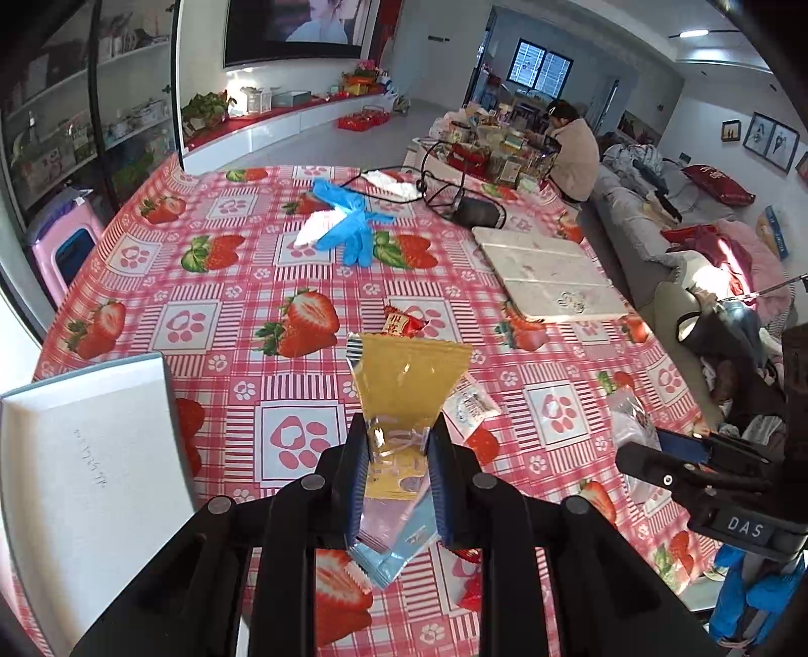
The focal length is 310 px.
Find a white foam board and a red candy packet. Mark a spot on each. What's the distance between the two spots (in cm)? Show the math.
White foam board: pixel (551, 278), depth ≈ 40.5 cm
Red candy packet: pixel (402, 324), depth ≈ 27.4 cm
Gap in the image plane ≈ 23.3 cm
Depth gap = 40.5 - 27.4 = 13.1 cm
Distance = √(gap in the image plane² + depth gap²) = √(23.3² + 13.1²) = 26.7 cm
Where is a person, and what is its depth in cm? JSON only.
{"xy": [568, 147], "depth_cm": 138.9}
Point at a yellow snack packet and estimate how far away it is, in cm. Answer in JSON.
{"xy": [409, 384], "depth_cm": 9.9}
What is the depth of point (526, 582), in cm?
4.3
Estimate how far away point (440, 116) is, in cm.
326.9
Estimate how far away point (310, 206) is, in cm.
41.4
